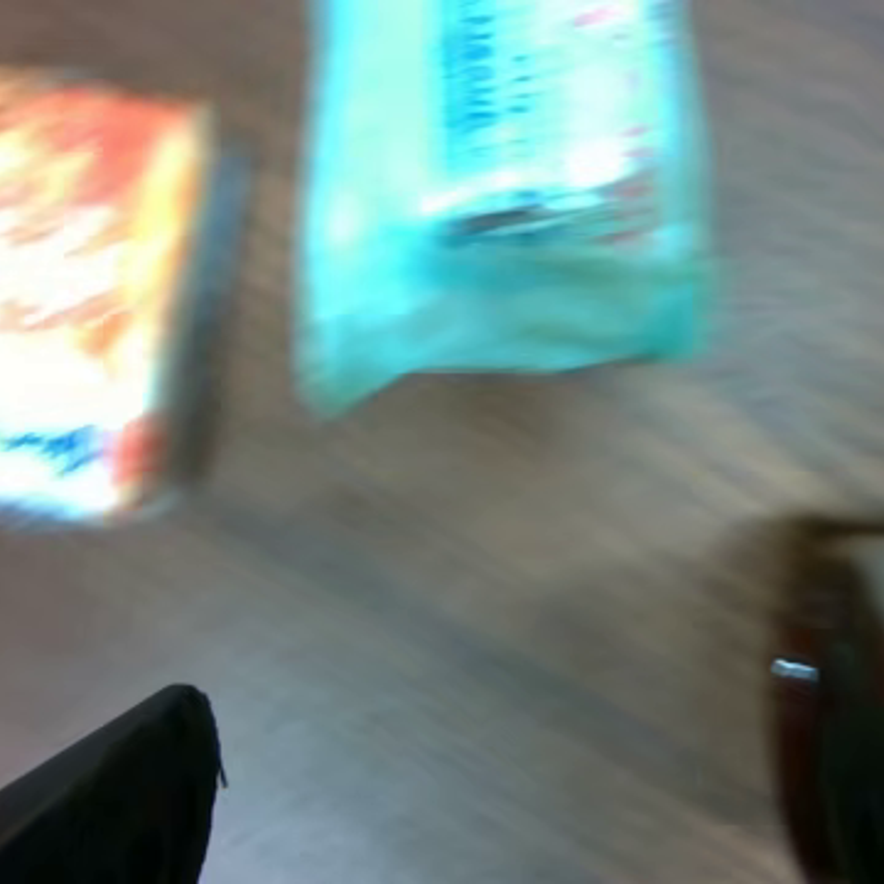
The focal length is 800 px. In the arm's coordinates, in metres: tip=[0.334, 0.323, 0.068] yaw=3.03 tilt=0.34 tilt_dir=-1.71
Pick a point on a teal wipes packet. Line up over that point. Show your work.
Teal wipes packet: pixel (504, 246)
Spot straight below the gripper: (525, 574)
Gap right in the image ≈ -0.004 m
Gap up in the image ≈ 0.064 m
Image right, in the arm's axes = (cos(yaw), sin(yaw)) = (cos(3.03), sin(3.03)) = (-0.994, 0.111)
Image up, in the arm's axes = (-sin(yaw), cos(yaw)) = (-0.111, -0.994)
Move = gap right · image right + gap up · image up = -0.004 · (-0.994, 0.111) + 0.064 · (-0.111, -0.994) = (-0.003, -0.064) m
Goal = tip + move = (0.334, 0.323) + (-0.003, -0.064) = (0.331, 0.259) m
Length of the move = √((-0.003)² + (-0.064)²) = 0.064 m
Lined up before moving (within 0.02 m)? 0.064 ≥ 0.02, so no
